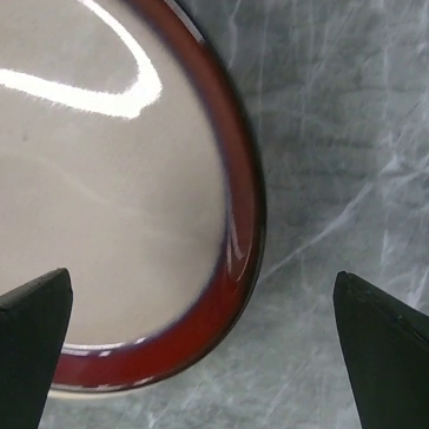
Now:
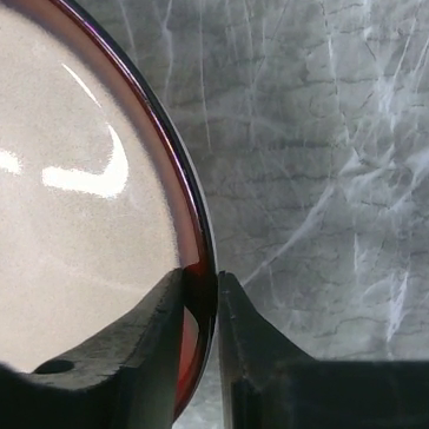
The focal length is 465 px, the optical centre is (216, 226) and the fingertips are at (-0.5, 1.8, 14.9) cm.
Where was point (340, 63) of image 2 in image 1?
[392, 72]
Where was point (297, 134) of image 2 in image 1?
[344, 134]
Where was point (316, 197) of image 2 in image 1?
[355, 193]
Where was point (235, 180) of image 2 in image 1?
[280, 171]
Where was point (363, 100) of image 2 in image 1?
[409, 109]
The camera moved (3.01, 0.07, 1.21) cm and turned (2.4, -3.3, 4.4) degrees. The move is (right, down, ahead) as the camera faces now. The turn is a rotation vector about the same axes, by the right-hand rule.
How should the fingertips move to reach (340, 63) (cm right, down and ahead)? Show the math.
Same point in image 1: (392, 72)
Lens distortion: small
With the camera's turn undone = (392, 72) rotated by (-2.4, 3.3, -4.4) degrees = (409, 76)
Disparity in x = 409 - 340 = 69 px
Pixels from centre = 409 - 216 = 193 px
Depth = (focal length × move right - pixels from centre × move ahead) / disparity = (465 × 3.01 - 193 × 1.21) / 69 = (1399.65 - 233.53) / 69 = 1166.12 / 69 = 16.9 cm
Right of the camera = (x - centre x) × depth / focal length = (340 - 216) × 16.9 / 465 = 4.5 cm
Down from the camera = (y - centre y) × depth / focal length = (63 - 226) × 16.9 / 465 = -5.9 cm
Offset = (right, down, depth) - fingertips = (4.5, -5.9, 16.9) - (-0.5, 1.8, 14.9) = (5.0, -7.7, 2.0) cm
Between the fingers? no
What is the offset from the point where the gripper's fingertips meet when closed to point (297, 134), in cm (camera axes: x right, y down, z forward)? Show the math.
Same point in image 1: (344, 134)
Lens distortion: small
With the camera's turn undone = (344, 134) rotated by (-2.4, 3.3, -4.4) degrees = (365, 142)
Disparity in x = 365 - 297 = 68 px
Pixels from centre = 365 - 216 = 149 px
Depth = (focal length × move right - pixels from centre × move ahead) / disparity = (465 × 3.01 - 149 × 1.21) / 68 = (1399.65 - 180.29) / 68 = 1219.36 / 68 = 17.9 cm
Right of the camera = (x - centre x) × depth / focal length = (297 - 216) × 17.9 / 465 = 3.1 cm
Down from the camera = (y - centre y) × depth / focal length = (134 - 226) × 17.9 / 465 = -3.5 cm
Offset = (right, down, depth) - fingertips = (3.1, -3.5, 17.9) - (-0.5, 1.8, 14.9) = (3.6, -5.3, 3.0) cm
Between the fingers? no
